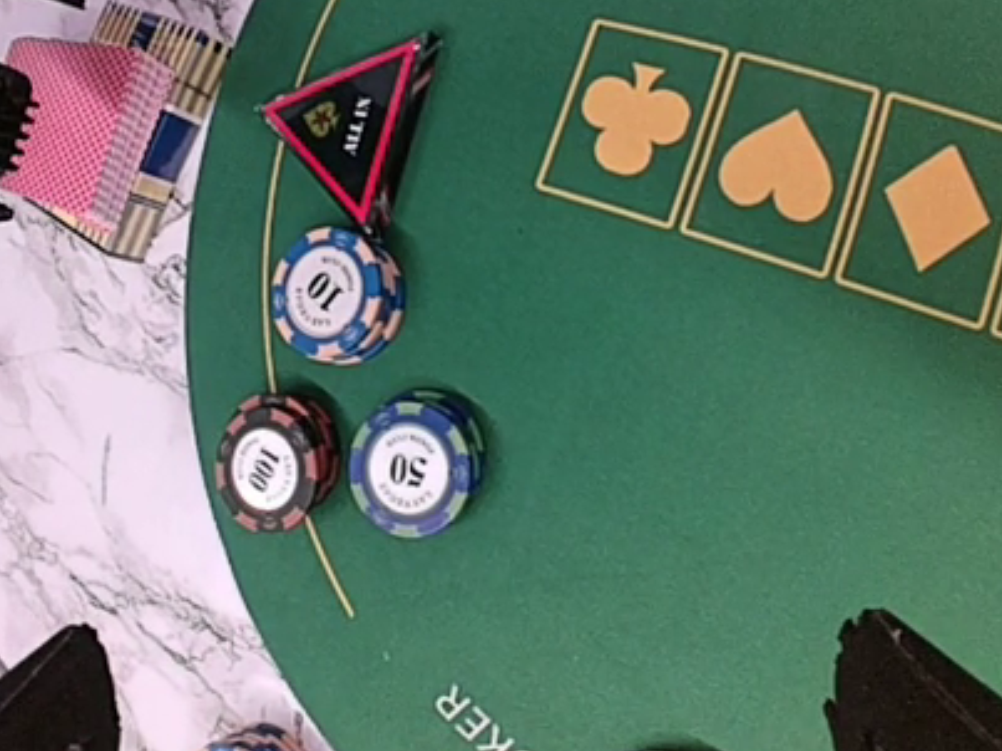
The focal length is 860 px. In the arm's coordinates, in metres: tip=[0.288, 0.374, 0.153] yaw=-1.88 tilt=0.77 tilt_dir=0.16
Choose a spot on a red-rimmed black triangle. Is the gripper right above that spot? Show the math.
Red-rimmed black triangle: at (349, 125)
Going straight down, the gripper lands at: (679, 540)
Offset right in the picture ≈ -0.097 m
Offset up in the picture ≈ 0.127 m
Picture right, in the arm's axes = (cos(yaw), sin(yaw)) = (cos(-1.88), sin(-1.88)) = (-0.304, -0.953)
Picture up, in the arm's axes = (-sin(yaw), cos(yaw)) = (0.953, -0.304)
Move = offset right × picture right + offset up × picture up = -0.097 × (-0.304, -0.953) + 0.127 × (0.953, -0.304) = (0.151, 0.054) m
Goal = tip + move = (0.288, 0.374) + (0.151, 0.054) = (0.439, 0.428) m
Distance to move = √(0.151² + 0.054²) = 0.160 m
Lined up (within 0.02 m)? 0.160 ≥ 0.02, so no
